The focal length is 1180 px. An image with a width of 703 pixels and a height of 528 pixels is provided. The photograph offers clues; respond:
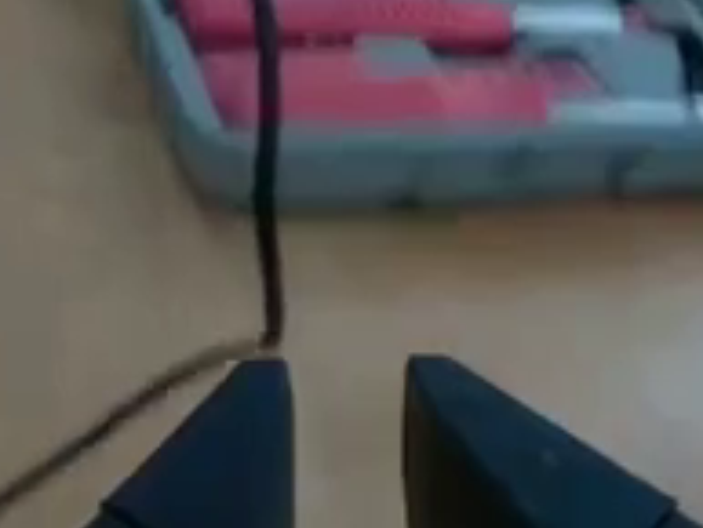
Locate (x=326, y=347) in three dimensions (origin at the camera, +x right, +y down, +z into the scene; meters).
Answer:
(-0.006, 0.019, 0.271)

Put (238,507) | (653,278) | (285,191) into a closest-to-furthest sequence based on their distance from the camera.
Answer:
1. (238,507)
2. (285,191)
3. (653,278)

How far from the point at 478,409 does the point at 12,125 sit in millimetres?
240

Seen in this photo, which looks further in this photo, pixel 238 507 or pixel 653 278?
pixel 653 278

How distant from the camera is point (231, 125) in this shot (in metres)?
0.288

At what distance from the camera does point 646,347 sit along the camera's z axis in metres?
0.296

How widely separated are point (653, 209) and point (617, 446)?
97 mm

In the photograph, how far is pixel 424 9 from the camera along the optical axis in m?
0.361

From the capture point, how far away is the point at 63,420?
0.236 metres

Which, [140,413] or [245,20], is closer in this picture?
[140,413]

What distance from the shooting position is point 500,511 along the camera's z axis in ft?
0.254

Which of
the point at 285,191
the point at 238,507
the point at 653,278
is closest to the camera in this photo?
the point at 238,507

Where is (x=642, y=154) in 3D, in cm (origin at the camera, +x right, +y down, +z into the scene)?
(7.9, -3.0, 33.1)

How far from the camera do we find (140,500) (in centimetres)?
7.5

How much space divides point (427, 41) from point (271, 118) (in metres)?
0.082

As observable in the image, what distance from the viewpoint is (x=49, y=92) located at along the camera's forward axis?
0.322 meters

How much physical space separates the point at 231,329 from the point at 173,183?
2.09 inches

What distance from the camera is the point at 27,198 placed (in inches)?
11.26

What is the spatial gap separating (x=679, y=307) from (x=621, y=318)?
19mm

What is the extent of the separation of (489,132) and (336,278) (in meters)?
0.057

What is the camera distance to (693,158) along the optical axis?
33.9cm

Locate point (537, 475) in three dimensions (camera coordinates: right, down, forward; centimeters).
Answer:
(1.2, 1.4, 8.1)
